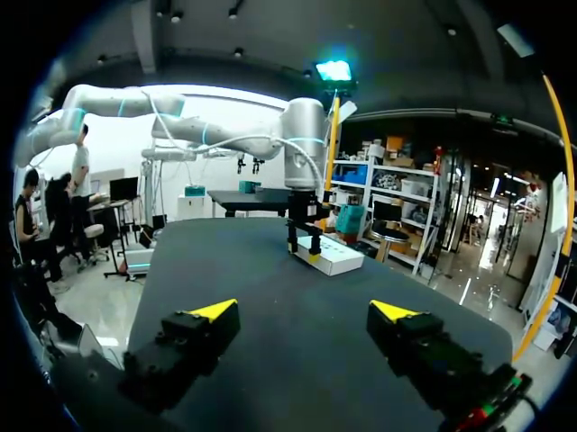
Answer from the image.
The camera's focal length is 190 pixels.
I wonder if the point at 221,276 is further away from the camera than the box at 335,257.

no

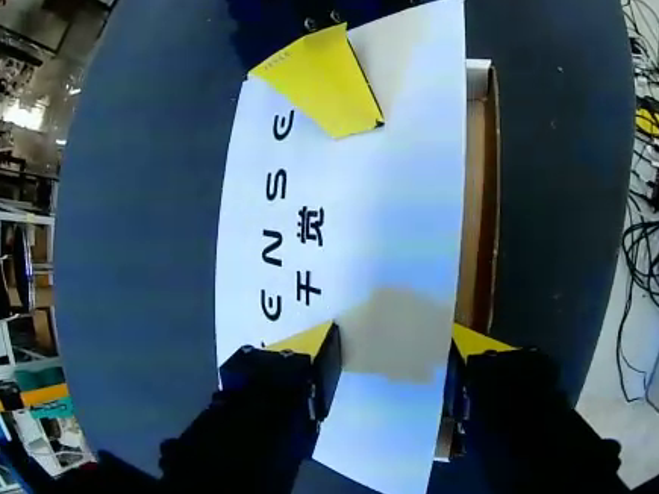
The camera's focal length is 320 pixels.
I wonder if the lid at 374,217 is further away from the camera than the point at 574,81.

no

